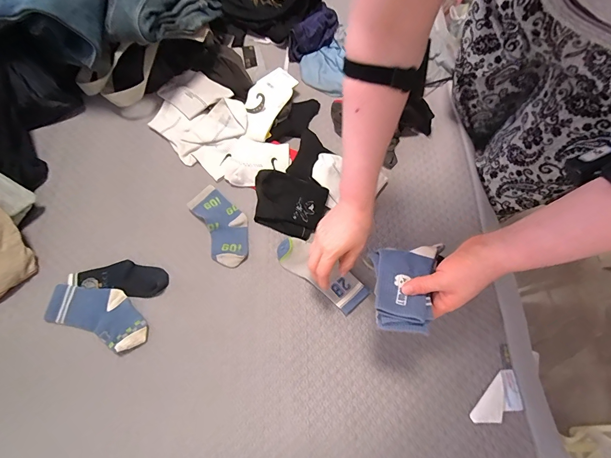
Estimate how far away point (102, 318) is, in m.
0.536
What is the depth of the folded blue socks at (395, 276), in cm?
44.2
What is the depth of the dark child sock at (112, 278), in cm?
57.8
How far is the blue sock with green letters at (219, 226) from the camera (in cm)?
62.3
